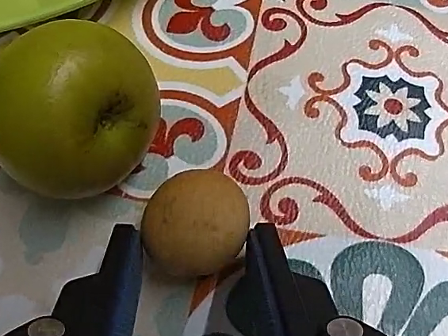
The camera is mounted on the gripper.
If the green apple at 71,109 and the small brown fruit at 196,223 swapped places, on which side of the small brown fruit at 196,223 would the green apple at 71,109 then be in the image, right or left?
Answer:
Right
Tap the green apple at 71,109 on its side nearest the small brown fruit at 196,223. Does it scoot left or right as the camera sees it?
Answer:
Left
